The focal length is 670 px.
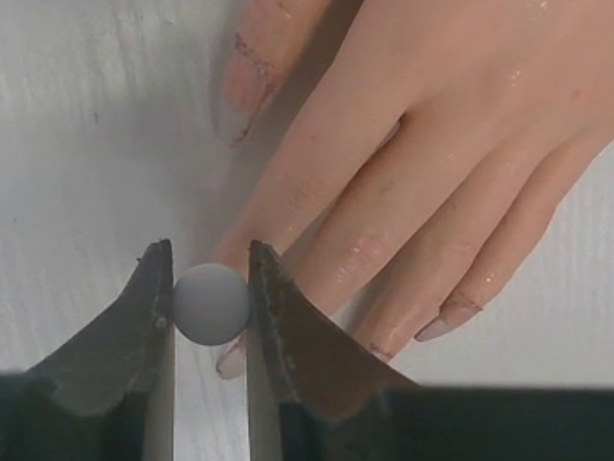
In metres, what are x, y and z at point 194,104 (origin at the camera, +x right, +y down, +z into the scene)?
(-0.028, -0.032, 0.164)

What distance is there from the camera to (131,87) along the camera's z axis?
16.0 cm

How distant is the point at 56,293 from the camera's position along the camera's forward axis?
0.174 meters

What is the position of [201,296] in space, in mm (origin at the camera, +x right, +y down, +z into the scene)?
(-20, 13, 127)

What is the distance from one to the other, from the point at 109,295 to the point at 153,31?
0.233 ft

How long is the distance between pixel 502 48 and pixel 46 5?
0.343 feet

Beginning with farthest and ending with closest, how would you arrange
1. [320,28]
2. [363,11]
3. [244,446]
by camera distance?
[244,446] > [320,28] > [363,11]

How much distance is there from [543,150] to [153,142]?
0.298 feet

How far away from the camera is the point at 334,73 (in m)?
0.139

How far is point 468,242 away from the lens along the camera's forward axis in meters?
0.160

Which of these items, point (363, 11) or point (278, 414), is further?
point (363, 11)

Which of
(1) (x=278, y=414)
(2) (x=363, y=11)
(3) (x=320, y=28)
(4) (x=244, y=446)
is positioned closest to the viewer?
(1) (x=278, y=414)

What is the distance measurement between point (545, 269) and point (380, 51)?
87 millimetres

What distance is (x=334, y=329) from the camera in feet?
0.322

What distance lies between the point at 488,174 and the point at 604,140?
0.093ft

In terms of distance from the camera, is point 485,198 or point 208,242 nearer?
point 485,198

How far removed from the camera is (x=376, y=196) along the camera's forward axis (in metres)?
0.148

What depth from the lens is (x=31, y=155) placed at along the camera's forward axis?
0.162m

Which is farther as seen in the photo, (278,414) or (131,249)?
(131,249)

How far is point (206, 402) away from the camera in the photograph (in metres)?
0.190

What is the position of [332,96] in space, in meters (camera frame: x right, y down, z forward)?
(0.005, -0.028, 0.140)

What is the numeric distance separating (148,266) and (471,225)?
0.246ft

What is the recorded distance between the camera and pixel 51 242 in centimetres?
17.0
